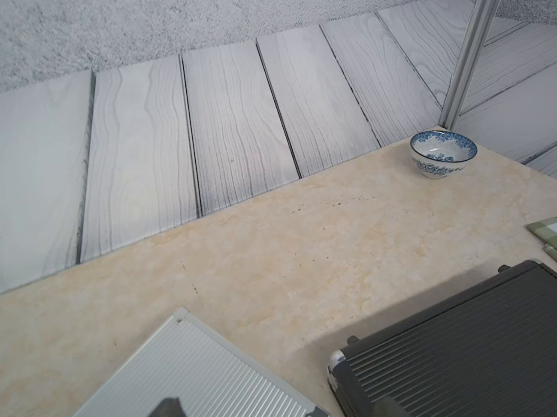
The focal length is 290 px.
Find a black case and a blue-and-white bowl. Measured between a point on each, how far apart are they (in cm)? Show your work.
Black case: at (514, 388), depth ~ 26.0 cm
Blue-and-white bowl: at (443, 152), depth ~ 57.8 cm
Difference across the image ~ 32.1 cm
Depth difference = 57.8 - 26.0 = 31.8 cm
Straight-line distance = sqrt(difference across the image**2 + depth difference**2) = sqrt(32.1**2 + 31.8**2) = 45.2 cm
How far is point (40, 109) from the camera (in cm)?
37.0
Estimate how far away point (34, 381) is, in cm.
35.0
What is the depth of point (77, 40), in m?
0.377
